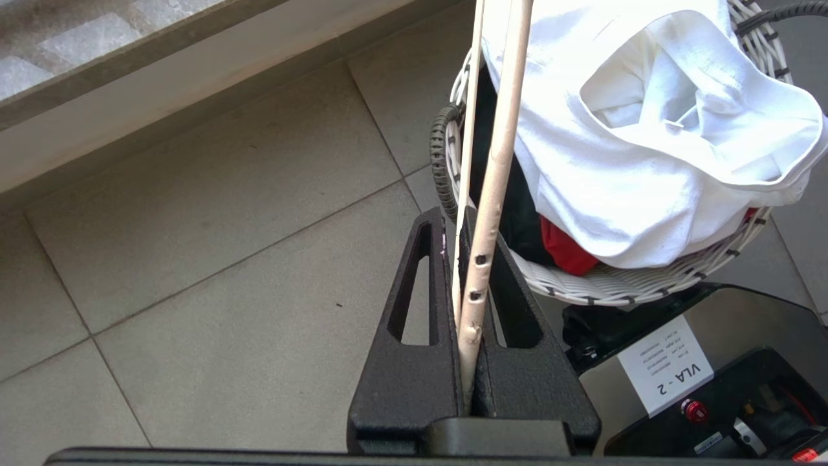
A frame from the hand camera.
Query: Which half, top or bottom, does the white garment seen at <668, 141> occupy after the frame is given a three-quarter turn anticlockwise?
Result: bottom
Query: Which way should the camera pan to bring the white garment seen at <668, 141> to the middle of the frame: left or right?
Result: right
